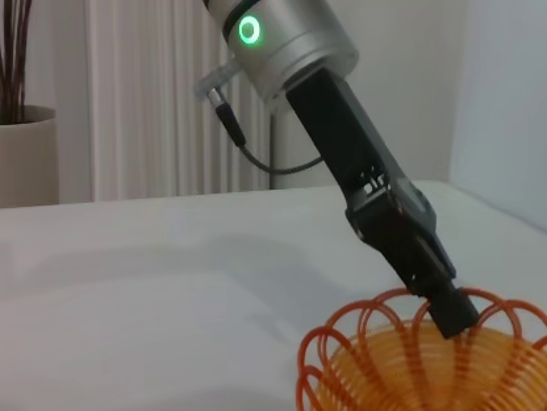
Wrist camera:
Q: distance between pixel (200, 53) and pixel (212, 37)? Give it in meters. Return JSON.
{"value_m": 0.04}

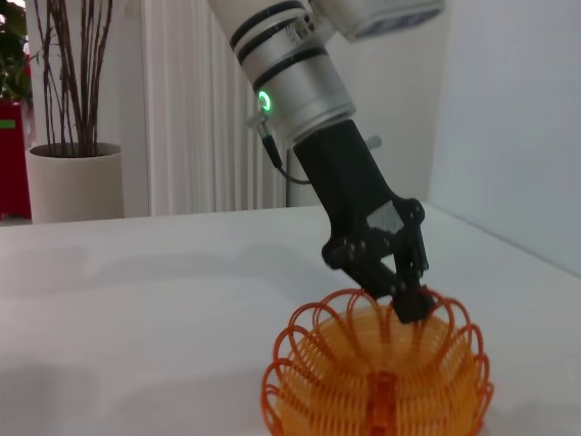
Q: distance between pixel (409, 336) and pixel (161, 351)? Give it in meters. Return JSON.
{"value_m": 0.18}

